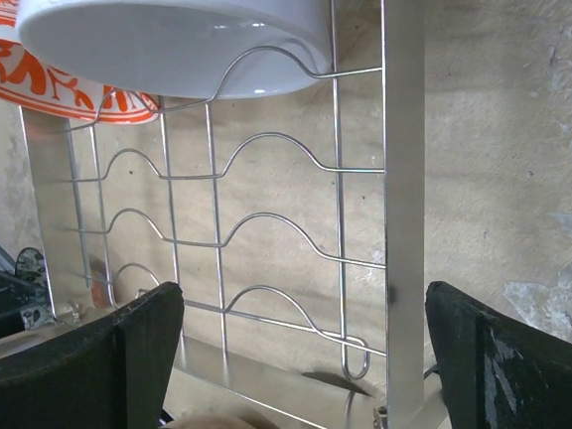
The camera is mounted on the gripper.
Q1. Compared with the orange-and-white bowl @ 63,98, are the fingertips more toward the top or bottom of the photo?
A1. bottom

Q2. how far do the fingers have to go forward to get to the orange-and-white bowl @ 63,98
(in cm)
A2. about 16.4 centimeters

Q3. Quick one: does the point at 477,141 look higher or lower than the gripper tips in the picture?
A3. higher

